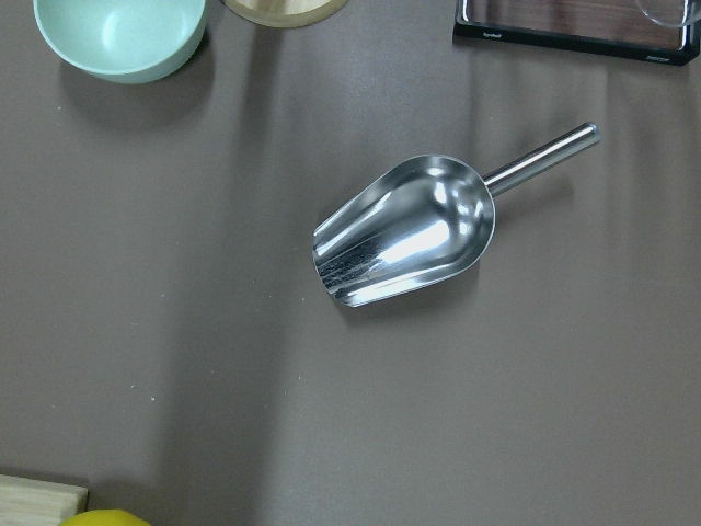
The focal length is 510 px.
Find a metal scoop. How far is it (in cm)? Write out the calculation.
Location: (417, 227)
Edges: (427, 156), (487, 246)
Apparent span = √((487 − 427)² + (246 − 156)²) = 108 px
Real span ≈ 8.3 cm
Distance = focal length × real span / apparent span = 510 × 8.3 / 108 = 39.2 cm
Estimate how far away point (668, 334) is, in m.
0.42
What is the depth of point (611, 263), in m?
0.42
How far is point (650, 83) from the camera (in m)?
0.45
